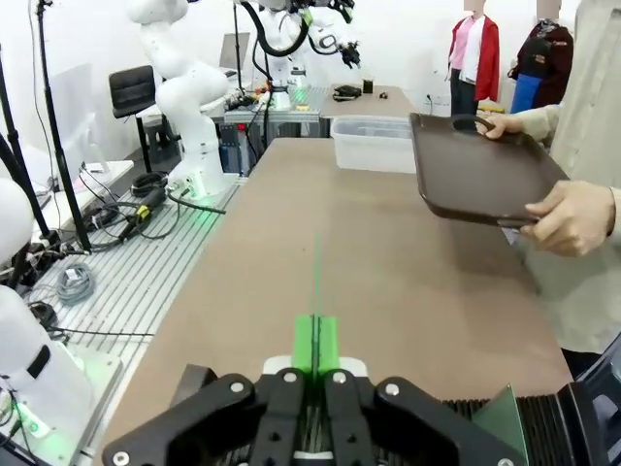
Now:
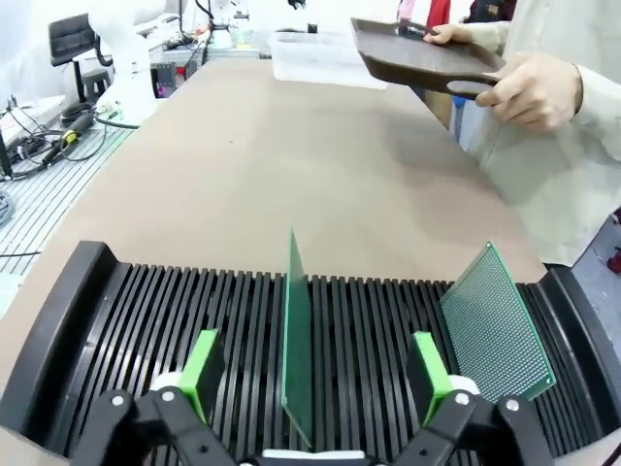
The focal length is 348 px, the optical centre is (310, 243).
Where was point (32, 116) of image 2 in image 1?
[103, 183]
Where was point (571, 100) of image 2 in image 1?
[602, 227]
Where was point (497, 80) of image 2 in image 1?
[538, 218]
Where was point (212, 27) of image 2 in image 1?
[272, 89]
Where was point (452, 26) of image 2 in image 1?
[504, 120]
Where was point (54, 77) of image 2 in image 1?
[116, 127]
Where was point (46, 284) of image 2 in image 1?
[151, 388]
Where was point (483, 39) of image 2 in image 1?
[534, 127]
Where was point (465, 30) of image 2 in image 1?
[516, 122]
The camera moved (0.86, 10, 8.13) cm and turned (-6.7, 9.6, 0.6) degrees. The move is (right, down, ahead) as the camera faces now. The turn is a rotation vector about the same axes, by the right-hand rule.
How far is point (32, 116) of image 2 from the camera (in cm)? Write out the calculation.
Match in image 1: (103, 183)
Lens distortion: too large to triangulate
Depth by eye ≈ 85.9 cm
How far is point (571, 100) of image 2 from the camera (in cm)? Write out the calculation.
Match in image 1: (602, 227)
Lens distortion: too large to triangulate
Depth by eye ≈ 29.4 cm
